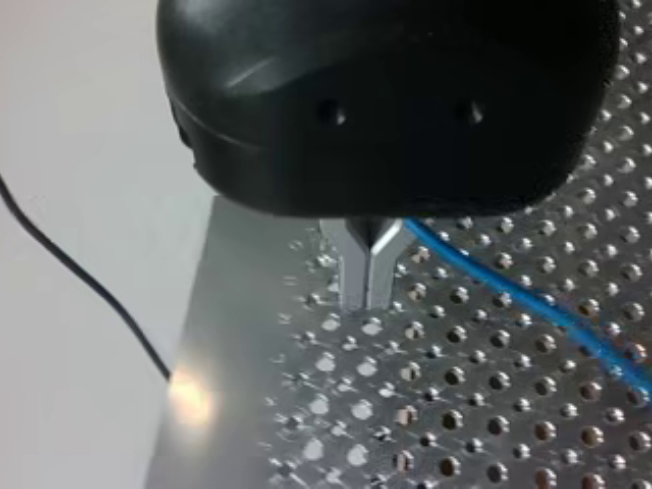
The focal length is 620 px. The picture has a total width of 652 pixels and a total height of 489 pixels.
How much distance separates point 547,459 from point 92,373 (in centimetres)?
21.7

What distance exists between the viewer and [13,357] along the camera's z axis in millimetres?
311

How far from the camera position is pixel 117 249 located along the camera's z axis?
32.6 cm

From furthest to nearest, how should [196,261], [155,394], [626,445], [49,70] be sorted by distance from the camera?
[49,70] → [196,261] → [155,394] → [626,445]

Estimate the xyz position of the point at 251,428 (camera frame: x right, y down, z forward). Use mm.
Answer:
(-34, 85, 281)

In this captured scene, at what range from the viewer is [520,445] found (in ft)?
0.894

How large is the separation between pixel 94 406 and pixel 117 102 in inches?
6.87

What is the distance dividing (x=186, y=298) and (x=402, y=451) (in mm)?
130

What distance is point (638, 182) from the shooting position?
32.0 centimetres

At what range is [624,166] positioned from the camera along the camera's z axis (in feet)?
1.076

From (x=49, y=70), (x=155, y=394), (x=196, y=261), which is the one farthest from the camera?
(x=49, y=70)

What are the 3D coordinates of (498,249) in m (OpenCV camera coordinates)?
(0.086, 0.003, 0.310)

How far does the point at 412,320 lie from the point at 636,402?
105 millimetres

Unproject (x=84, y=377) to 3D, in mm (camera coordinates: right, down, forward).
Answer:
(-120, 66, 305)

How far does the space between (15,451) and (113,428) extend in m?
0.047

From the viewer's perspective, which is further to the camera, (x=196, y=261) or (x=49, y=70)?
(x=49, y=70)

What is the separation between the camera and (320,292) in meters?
0.307

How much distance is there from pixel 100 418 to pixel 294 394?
0.313ft

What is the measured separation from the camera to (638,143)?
0.330 m

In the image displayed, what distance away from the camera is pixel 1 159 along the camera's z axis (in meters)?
0.354

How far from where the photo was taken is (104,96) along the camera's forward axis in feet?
1.204

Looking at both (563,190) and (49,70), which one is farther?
(49,70)

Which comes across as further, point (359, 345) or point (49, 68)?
point (49, 68)
